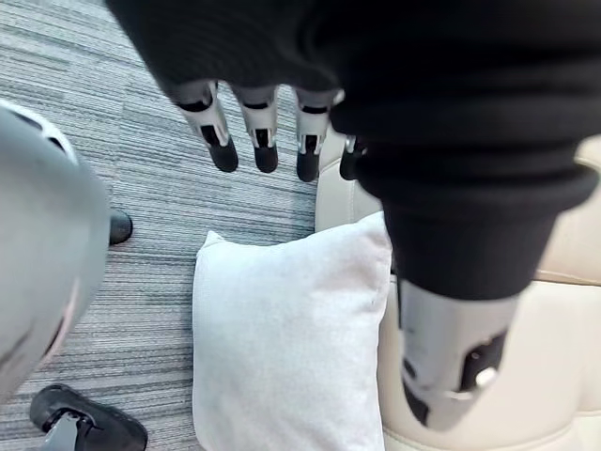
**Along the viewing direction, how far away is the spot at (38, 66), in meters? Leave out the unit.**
0.487

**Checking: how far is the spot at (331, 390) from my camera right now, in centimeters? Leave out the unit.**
29.9

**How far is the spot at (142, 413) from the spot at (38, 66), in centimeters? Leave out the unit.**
63.6

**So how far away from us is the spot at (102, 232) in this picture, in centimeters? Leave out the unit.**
19.5

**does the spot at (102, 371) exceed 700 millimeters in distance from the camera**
no

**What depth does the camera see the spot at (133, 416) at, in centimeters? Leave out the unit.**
49.5

